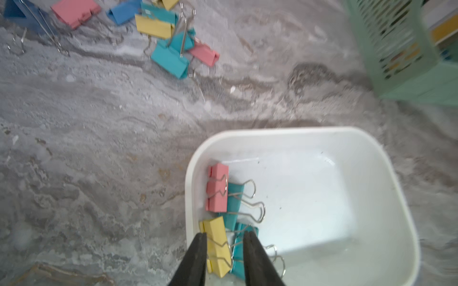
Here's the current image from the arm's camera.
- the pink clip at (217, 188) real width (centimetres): 2.4
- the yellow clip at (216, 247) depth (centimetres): 15.9
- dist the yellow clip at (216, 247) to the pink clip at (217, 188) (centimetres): 5.3
